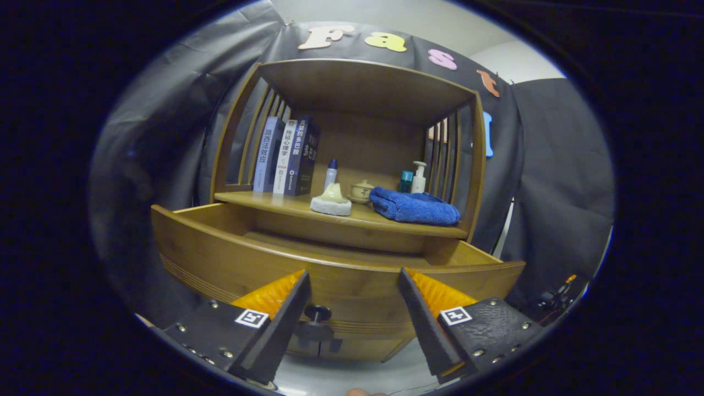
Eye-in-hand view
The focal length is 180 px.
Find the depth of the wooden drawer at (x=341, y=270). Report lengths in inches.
5.6 in
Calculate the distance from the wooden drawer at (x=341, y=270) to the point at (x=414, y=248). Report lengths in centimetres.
38.5 cm
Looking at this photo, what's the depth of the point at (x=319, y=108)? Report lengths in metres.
0.579 m
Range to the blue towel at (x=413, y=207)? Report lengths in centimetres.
33.0 cm
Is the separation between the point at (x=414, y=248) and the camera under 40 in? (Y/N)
Y
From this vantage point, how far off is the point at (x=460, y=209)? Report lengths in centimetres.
73.0 cm
